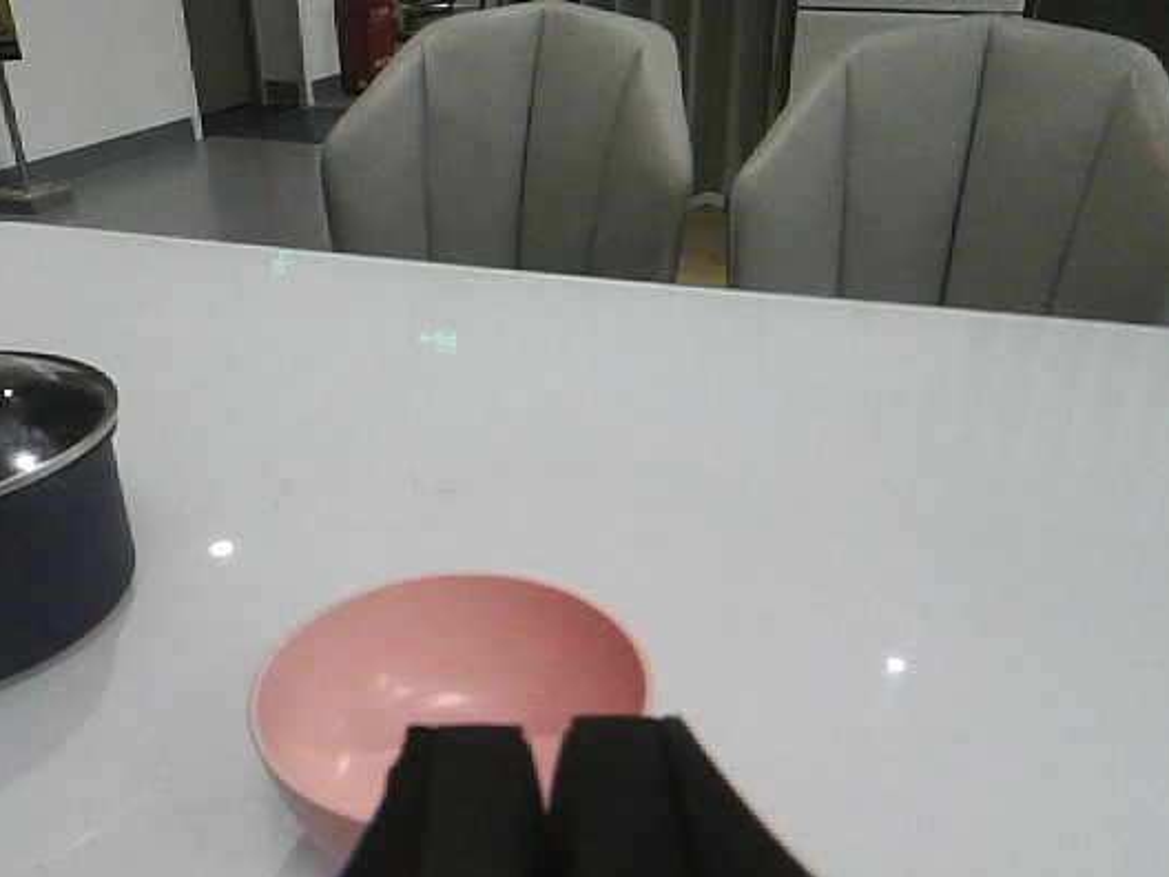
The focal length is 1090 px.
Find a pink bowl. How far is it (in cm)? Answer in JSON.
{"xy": [466, 647], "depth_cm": 42.9}
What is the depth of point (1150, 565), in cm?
53.6
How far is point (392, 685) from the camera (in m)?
0.416
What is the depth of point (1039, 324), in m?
0.824
